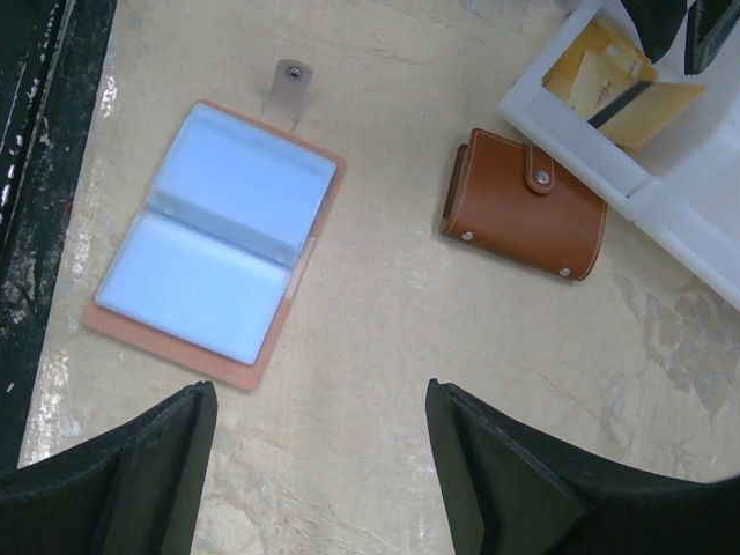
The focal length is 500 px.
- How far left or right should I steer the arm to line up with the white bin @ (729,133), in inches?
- 9.7 in to the right
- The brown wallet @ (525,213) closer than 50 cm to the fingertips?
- yes
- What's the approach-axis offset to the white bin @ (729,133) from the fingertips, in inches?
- 7.7 in
